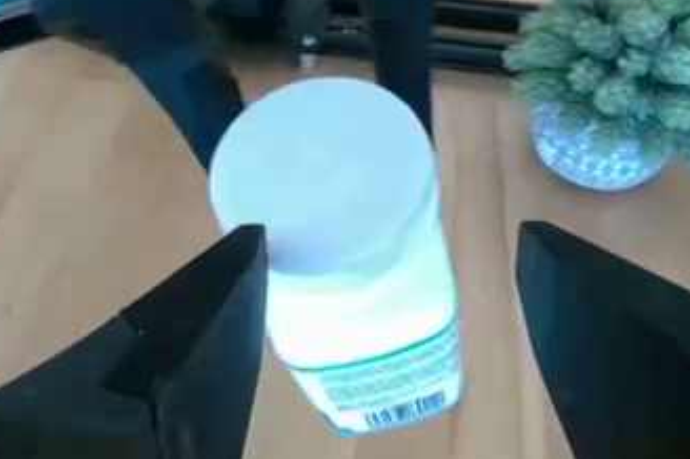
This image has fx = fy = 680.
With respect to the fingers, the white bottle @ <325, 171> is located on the left.
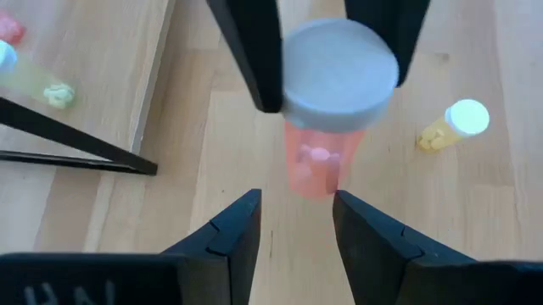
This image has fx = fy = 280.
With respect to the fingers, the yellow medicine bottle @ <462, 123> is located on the right.
